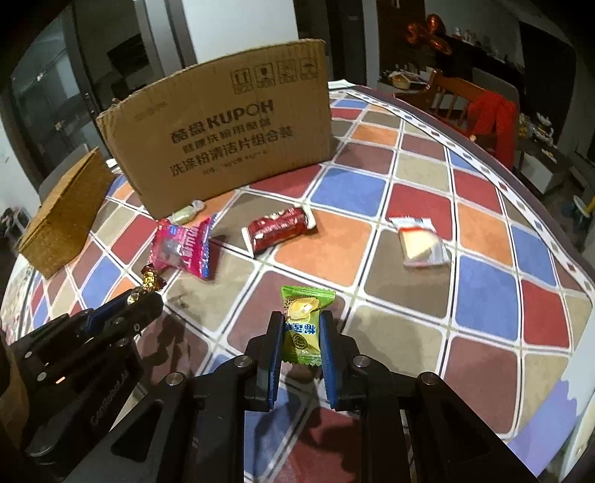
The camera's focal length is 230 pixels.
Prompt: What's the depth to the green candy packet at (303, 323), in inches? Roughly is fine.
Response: 4

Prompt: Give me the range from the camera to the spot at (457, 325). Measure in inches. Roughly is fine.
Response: 5

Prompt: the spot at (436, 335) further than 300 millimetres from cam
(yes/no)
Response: No

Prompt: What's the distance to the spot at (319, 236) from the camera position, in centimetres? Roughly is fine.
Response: 20

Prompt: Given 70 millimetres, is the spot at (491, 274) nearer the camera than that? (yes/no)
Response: No

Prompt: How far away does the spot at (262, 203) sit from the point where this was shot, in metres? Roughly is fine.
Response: 0.23

